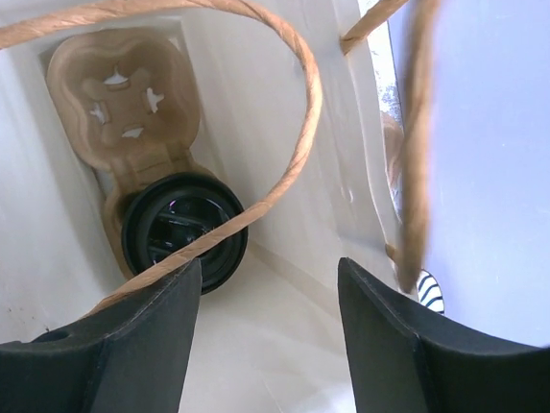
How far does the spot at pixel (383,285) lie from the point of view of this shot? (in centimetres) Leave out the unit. 11
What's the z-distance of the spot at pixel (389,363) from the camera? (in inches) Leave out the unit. 3
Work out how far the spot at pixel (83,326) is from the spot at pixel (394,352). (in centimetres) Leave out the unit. 7
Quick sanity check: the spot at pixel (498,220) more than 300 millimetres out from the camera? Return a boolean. true
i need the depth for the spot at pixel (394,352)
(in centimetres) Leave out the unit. 8
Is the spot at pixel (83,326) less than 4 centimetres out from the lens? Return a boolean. false
